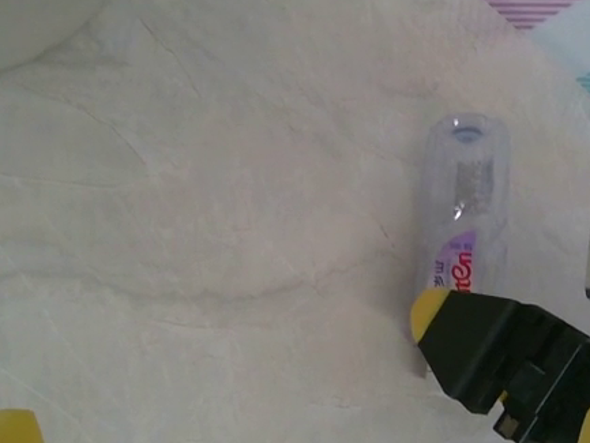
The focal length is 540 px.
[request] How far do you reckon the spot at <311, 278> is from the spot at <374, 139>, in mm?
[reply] Between the spot at <311, 278> and the spot at <374, 139>, the distance is 112 mm.
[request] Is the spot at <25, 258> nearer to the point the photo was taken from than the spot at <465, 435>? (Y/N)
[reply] Y
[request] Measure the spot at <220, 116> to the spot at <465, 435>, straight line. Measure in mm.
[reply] The actual distance between the spot at <220, 116> and the spot at <465, 435> is close to 263 mm.
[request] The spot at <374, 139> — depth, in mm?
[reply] In this image, the depth of the spot at <374, 139> is roughly 368 mm.
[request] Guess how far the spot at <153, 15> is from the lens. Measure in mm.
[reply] The depth of the spot at <153, 15> is 299 mm.
